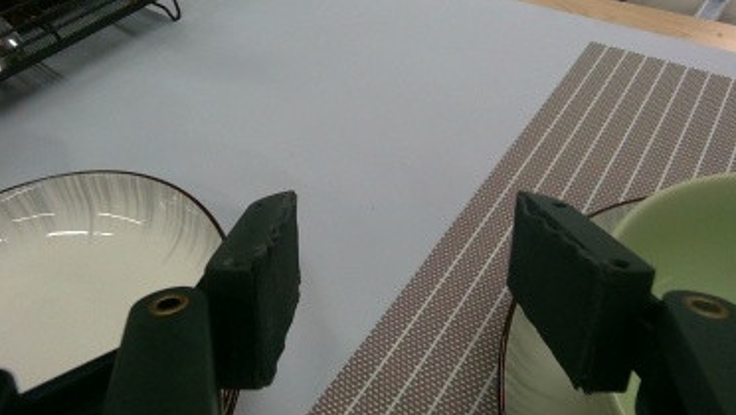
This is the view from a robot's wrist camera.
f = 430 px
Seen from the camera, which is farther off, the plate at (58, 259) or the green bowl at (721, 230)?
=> the plate
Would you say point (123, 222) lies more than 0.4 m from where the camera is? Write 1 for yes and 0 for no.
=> 0
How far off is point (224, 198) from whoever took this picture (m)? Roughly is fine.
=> 0.24 m
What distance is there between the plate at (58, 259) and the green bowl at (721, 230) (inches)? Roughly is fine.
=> 11 in
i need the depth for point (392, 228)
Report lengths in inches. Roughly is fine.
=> 9 in
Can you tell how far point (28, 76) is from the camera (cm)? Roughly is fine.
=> 34 cm
